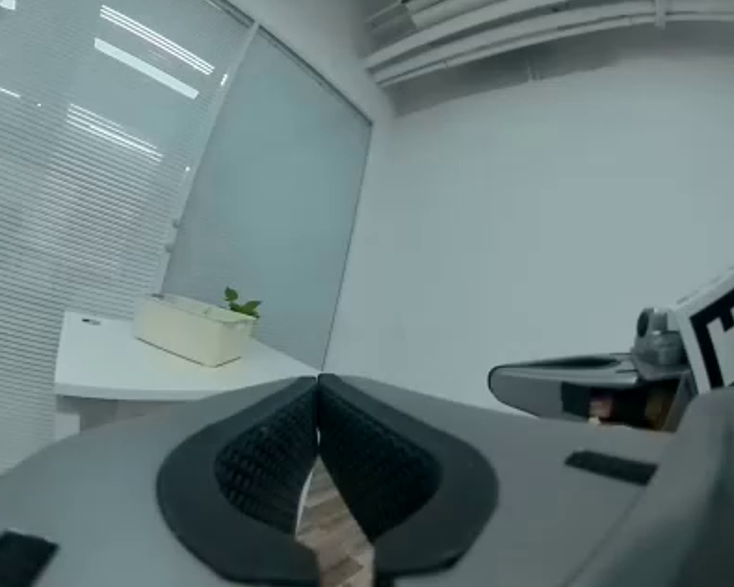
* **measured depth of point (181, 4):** 2.3 ft
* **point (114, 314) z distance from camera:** 2.7 ft
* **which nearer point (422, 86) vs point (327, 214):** point (327, 214)
